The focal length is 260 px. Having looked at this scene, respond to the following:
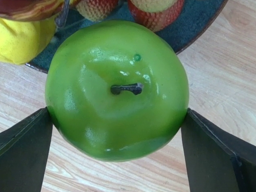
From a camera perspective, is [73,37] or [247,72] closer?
[73,37]

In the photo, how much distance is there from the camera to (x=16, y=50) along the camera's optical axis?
0.142m

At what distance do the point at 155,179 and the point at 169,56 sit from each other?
15.7 cm

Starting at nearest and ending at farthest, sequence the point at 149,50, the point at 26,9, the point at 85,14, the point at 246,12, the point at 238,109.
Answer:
the point at 26,9 < the point at 149,50 < the point at 85,14 < the point at 246,12 < the point at 238,109

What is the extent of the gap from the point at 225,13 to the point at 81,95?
0.482ft

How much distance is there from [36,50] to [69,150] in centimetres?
11.9

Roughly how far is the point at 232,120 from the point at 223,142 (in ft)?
0.499

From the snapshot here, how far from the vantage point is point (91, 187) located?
0.827 feet

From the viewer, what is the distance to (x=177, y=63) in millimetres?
131

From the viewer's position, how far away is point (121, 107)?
12.2 cm

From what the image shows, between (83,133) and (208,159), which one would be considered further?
(83,133)

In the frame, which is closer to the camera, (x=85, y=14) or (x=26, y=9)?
(x=26, y=9)

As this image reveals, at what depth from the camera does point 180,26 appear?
189mm

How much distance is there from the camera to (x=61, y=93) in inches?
4.97

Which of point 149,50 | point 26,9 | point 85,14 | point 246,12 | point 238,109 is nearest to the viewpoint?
point 26,9

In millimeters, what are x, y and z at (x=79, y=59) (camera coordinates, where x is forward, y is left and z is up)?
(122, 23, 17)

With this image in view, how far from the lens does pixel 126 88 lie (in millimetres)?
118

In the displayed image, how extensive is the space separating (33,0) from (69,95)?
4.6cm

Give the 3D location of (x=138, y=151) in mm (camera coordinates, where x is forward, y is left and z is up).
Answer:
(131, -5, -27)

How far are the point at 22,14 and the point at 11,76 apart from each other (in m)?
0.131

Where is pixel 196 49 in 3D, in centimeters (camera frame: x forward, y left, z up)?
(21.6, -5.6, 3.9)

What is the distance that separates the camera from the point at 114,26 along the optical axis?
12.5 centimetres

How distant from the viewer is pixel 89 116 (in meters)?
0.124
